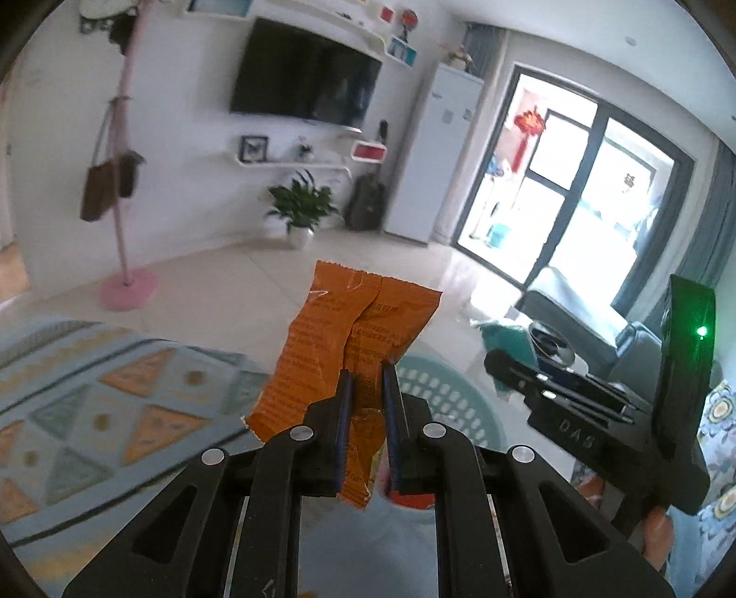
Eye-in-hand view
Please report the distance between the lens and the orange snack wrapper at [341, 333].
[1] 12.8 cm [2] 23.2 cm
[1]
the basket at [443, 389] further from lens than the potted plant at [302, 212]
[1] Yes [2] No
[2]
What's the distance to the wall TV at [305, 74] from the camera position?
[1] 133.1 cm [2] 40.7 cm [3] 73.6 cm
[1]
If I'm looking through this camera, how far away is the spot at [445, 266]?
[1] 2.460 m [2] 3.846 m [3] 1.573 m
[1]
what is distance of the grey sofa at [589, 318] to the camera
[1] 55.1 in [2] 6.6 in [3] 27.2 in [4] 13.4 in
[1]
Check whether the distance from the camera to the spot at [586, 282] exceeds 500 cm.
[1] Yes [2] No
[2]
